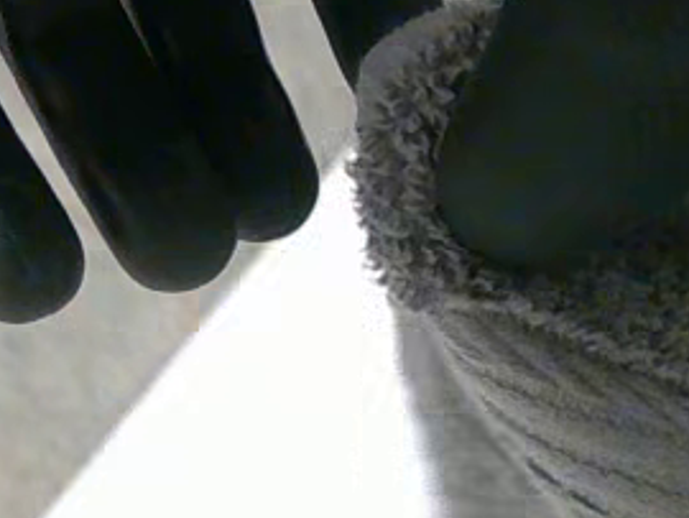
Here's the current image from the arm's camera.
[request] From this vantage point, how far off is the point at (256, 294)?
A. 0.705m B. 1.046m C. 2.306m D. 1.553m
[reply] A. 0.705m
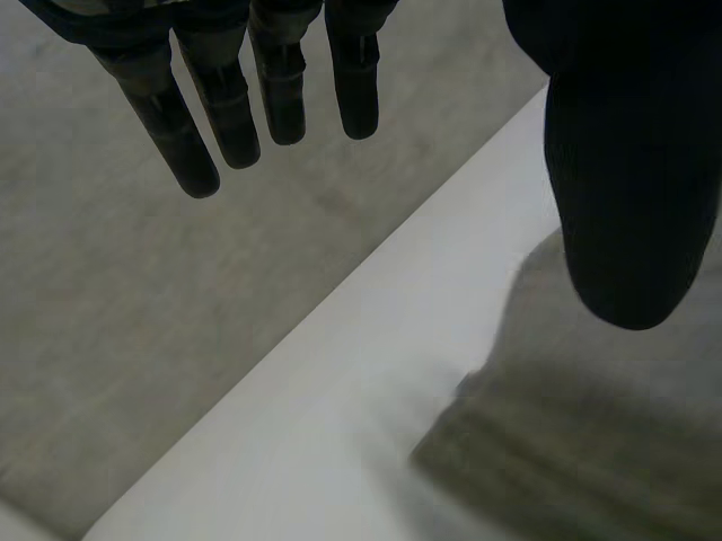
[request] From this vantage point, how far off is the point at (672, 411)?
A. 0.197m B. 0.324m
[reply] A. 0.197m
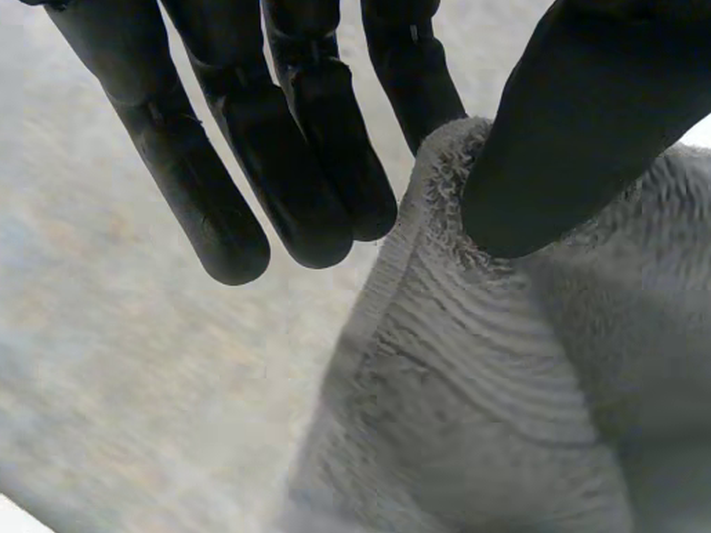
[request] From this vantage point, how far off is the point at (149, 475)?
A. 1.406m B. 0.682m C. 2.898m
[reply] B. 0.682m
